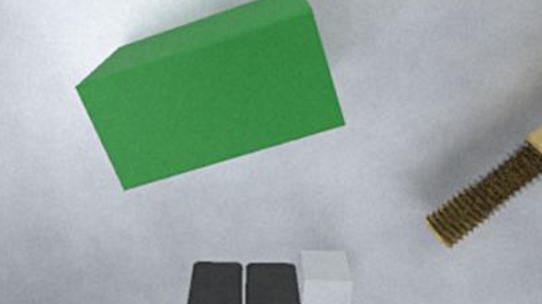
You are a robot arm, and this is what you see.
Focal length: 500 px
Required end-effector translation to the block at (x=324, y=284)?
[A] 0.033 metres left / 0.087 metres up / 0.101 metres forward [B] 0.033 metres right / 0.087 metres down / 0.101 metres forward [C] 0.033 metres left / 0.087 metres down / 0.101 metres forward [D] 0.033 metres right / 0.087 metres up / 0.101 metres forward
B

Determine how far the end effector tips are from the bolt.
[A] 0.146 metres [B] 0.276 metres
A

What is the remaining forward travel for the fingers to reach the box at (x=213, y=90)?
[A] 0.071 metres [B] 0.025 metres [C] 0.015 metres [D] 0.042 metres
A

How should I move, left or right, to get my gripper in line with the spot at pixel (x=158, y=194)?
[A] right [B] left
B

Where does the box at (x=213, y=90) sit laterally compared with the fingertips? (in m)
0.010 metres left

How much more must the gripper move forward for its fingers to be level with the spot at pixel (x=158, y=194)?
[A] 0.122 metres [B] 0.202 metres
A

